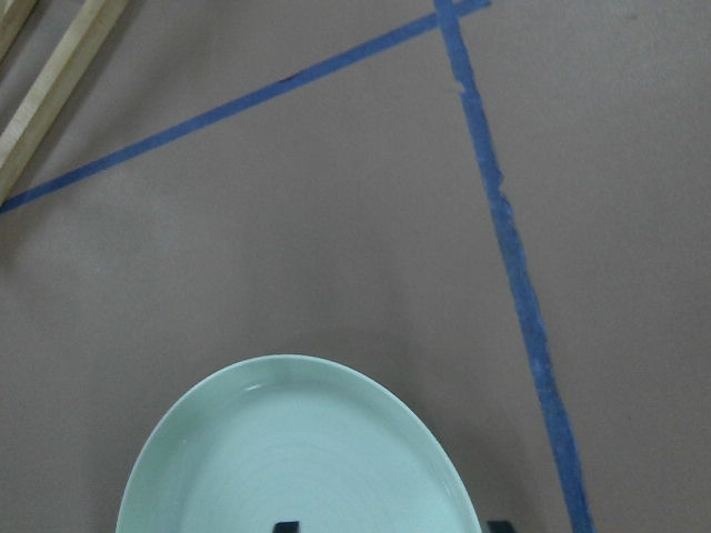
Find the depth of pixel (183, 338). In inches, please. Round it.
12 in, roughly.
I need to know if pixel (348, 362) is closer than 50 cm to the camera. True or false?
True.
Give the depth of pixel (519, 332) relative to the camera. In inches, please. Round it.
It's roughly 9 in from the lens.
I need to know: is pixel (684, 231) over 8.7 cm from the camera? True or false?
True.
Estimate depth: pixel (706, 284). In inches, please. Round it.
It's 8 in away.
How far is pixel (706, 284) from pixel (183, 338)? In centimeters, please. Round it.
About 26 cm, straight-line.
